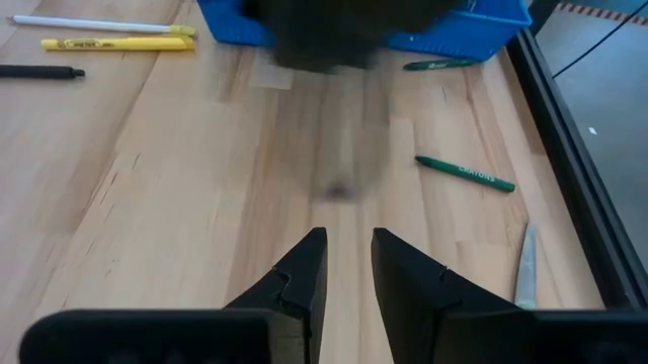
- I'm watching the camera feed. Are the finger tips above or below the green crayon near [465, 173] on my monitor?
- Below.
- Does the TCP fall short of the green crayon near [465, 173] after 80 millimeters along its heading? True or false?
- True.
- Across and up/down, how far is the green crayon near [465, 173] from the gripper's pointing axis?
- Right: 115 millimeters and down: 36 millimeters.
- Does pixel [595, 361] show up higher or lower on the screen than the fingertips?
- Lower.
